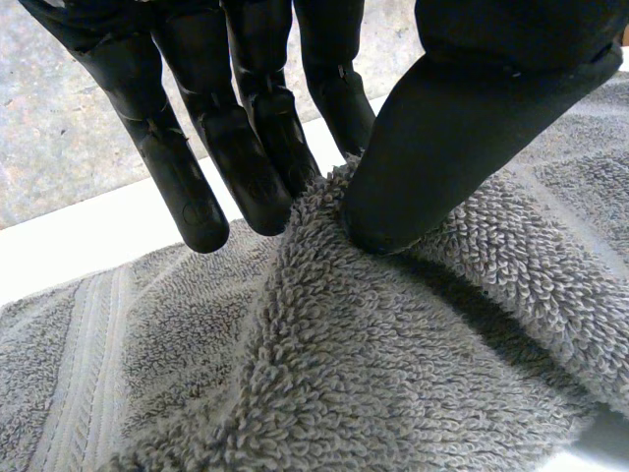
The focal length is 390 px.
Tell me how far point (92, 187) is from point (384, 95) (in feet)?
1.818

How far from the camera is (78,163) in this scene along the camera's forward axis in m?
0.555

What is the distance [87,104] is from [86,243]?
0.236m

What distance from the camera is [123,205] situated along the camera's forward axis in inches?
20.00

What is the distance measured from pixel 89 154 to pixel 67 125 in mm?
47

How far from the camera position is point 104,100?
549 mm

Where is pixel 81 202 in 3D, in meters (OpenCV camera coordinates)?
(-0.347, -0.055, 0.567)

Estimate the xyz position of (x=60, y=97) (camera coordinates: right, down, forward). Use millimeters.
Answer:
(-349, -194, 523)

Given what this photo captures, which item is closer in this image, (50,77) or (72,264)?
(72,264)

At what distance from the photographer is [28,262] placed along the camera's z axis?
0.414 meters

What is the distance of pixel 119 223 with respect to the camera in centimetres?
44.9

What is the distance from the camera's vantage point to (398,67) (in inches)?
30.50

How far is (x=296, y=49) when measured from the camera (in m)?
0.662

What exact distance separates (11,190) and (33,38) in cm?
20.2

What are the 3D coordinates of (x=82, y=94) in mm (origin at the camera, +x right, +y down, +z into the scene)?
(-326, -202, 534)

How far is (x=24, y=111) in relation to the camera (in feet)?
1.668

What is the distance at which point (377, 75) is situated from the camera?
75.7 cm

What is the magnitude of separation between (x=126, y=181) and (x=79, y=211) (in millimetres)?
90

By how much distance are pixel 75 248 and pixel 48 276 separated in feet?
0.171
